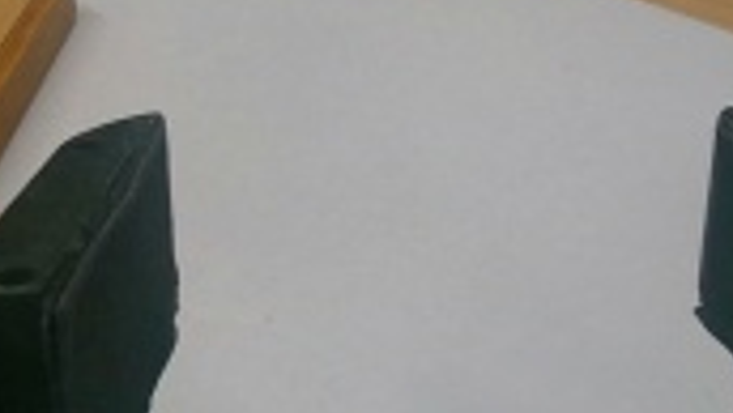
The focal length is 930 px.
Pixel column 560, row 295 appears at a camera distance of 26.3 centimeters.
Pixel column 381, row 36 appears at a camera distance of 37.7 centimeters.
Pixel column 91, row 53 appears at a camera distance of 35.6 centimeters.
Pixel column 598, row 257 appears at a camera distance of 27.6 centimeters.
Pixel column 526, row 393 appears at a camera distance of 23.5 centimeters.
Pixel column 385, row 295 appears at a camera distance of 26.0 centimeters.
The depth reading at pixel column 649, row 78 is 35.9 centimeters.
